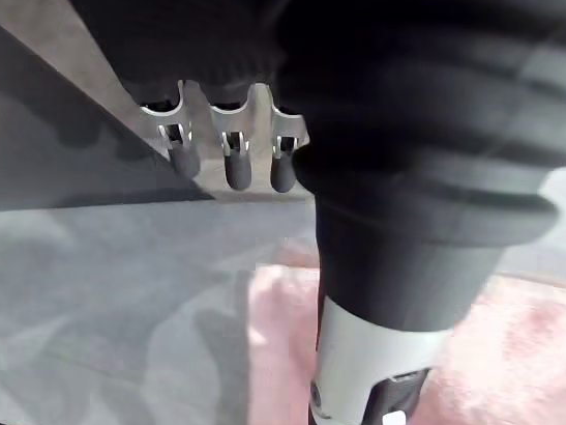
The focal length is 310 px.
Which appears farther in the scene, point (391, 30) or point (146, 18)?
point (146, 18)

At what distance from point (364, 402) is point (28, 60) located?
17.3 cm

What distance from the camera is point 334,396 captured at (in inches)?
3.15

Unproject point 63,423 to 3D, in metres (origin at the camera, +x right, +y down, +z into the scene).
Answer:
(-0.190, 0.182, 0.265)

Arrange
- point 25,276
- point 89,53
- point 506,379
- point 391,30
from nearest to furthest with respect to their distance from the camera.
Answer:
point 391,30, point 89,53, point 506,379, point 25,276

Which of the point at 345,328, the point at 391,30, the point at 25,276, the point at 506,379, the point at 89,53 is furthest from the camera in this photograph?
the point at 25,276

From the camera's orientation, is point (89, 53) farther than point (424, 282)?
Yes

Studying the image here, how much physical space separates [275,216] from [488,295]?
0.516 feet

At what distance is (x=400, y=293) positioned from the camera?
61mm

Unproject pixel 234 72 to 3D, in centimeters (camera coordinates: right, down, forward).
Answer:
(-1.3, -3.6, 8.4)

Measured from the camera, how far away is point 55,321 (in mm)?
301

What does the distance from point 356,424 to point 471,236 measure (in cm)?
6.0

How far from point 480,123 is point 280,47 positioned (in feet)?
0.127

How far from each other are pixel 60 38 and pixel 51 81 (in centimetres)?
3.1

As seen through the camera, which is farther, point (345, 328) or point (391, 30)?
point (345, 328)

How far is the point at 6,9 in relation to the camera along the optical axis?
0.357 feet

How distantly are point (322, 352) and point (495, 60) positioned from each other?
7.2 cm

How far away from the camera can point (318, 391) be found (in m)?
0.085

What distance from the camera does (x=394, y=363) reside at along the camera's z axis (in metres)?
0.069

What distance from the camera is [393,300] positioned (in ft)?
0.204

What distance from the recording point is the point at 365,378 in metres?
0.073

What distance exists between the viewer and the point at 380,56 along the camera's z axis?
4.9 centimetres

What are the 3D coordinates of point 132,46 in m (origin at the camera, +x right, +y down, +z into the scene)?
(-0.037, -0.041, 0.081)
